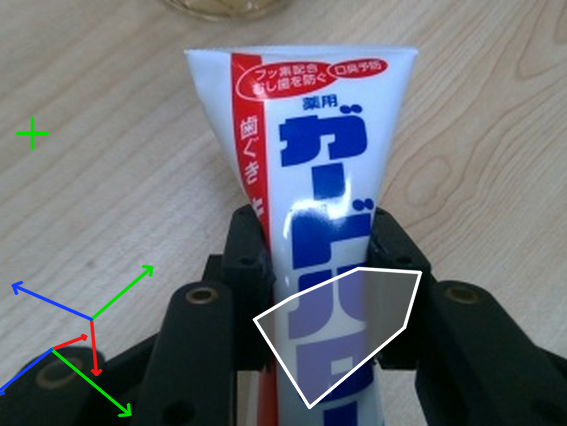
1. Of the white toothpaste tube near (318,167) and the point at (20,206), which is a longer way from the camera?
point at (20,206)
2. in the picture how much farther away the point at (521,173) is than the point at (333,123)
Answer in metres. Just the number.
0.079
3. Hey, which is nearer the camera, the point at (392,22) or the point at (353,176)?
point at (353,176)
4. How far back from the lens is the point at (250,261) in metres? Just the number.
0.076
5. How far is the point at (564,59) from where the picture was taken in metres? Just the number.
0.174
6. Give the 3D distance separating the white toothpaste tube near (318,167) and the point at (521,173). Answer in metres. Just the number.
0.120
